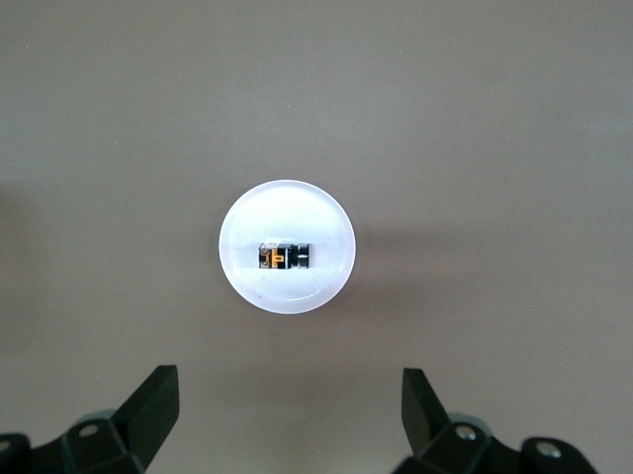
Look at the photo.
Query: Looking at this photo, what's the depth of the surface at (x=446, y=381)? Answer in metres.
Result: 0.561
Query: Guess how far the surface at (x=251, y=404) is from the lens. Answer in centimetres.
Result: 57.2
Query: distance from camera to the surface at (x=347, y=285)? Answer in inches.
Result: 21.4
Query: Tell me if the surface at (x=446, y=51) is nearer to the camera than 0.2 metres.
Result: Nope.
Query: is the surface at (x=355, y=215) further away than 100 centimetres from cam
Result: Nope.
